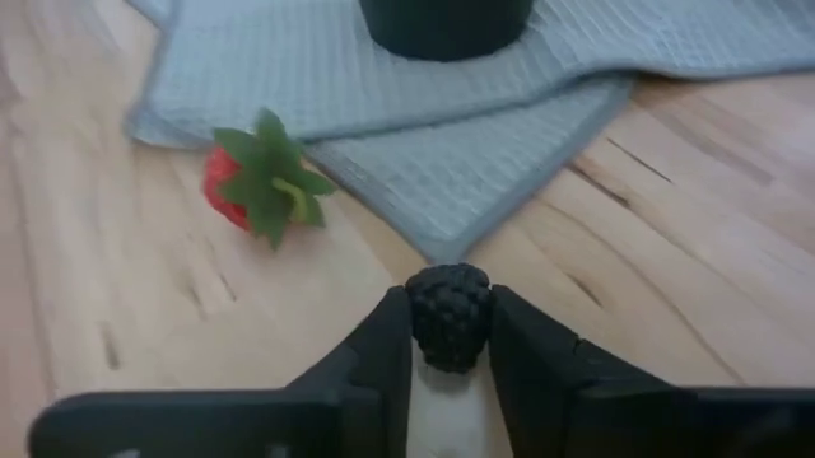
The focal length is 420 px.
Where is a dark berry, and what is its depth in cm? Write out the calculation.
Pixel: (448, 288)
Edge pixels: (444, 265), (461, 373)
Size in the image = √((461 − 444)² + (373 − 265)²) = 109 px
True size ≈ 2.8 cm
Depth = focal length × true size ÷ size in the image = 420 × 2.8 ÷ 109 = 10.8 cm
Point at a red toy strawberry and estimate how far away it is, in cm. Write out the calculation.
Pixel: (261, 190)
Edge pixels: (217, 128), (293, 222)
Size in the image = √((293 − 217)² + (222 − 128)²) = 121 px
True size ≈ 3.6 cm
Depth = focal length × true size ÷ size in the image = 420 × 3.6 ÷ 121 = 12.5 cm
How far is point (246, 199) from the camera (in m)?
0.123
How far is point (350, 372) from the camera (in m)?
0.063
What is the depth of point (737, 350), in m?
0.111
